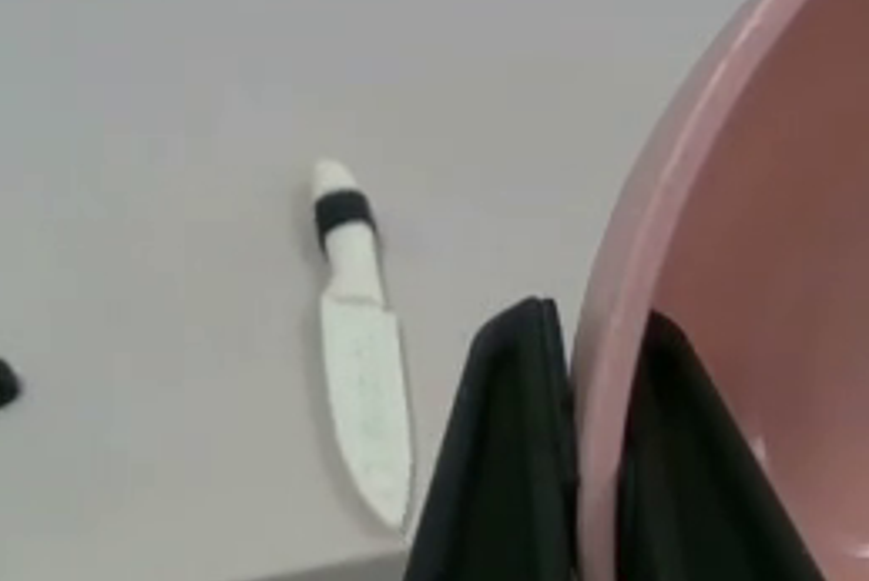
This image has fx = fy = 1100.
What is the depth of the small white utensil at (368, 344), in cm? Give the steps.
True span ≈ 3.0 cm
Edges: (319, 350), (399, 341)
Span in the image = √((399 − 319)² + (350 − 341)²) = 81 px
Distance from the camera = focal length × true span ÷ span in the image = 1100 × 3.0 ÷ 81 = 40.7 cm
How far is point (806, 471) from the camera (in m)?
0.162
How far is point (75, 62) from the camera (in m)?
0.582
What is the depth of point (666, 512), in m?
0.093
